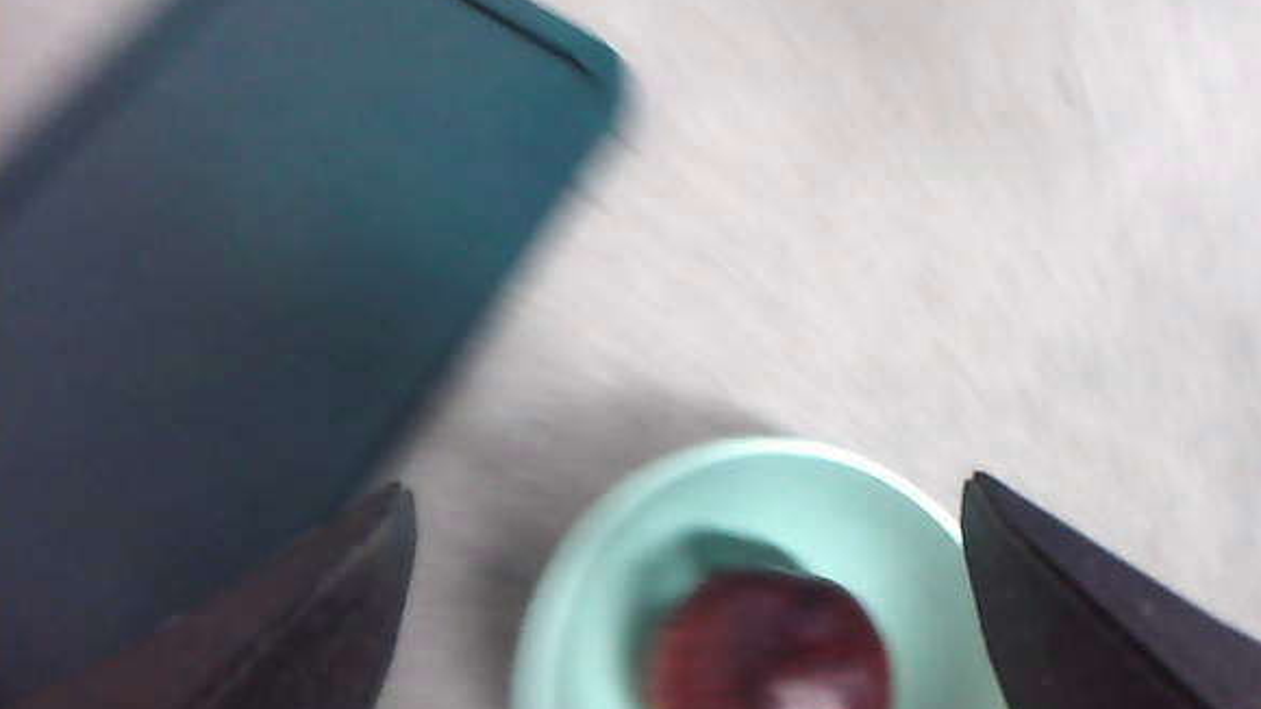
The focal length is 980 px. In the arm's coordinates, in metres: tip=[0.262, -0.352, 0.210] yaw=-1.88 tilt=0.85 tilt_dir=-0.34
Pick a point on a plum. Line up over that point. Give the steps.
Plum: pixel (768, 683)
Spot straight below the gripper: (682, 649)
Offset right in the picture ≈ 0.020 m
Offset up in the picture ≈ -0.009 m
Picture right, in the arm's axes = (cos(yaw), sin(yaw)) = (cos(-1.88), sin(-1.88)) = (-0.304, -0.953)
Picture up, in the arm's axes = (-sin(yaw), cos(yaw)) = (0.953, -0.304)
Move = offset right * picture right + offset up * picture up = 0.020 * (-0.304, -0.953) + (-0.009) * (0.953, -0.304) = (-0.015, -0.016) m
New position = tip + move = (0.262, -0.352) + (-0.015, -0.016) = (0.247, -0.368) m
Length of the move = sqrt((-0.015)^2 + (-0.016)^2) = 0.022 m
Already lined up (within 0.02 m)? 0.022 >= 0.02, so no
